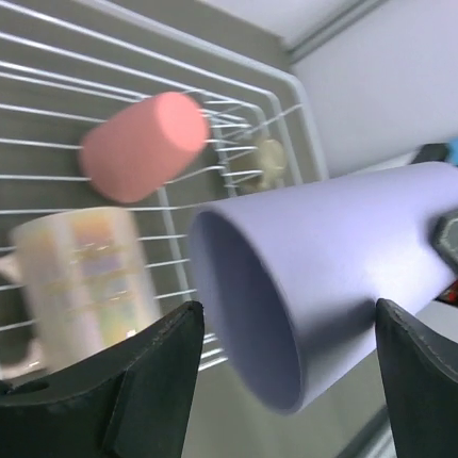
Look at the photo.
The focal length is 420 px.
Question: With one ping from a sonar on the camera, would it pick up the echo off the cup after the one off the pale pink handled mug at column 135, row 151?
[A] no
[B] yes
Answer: A

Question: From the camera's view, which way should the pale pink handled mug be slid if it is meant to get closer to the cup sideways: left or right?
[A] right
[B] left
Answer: A

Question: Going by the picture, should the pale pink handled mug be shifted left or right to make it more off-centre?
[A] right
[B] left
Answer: B

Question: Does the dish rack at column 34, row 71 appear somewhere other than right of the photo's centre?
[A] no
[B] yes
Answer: B

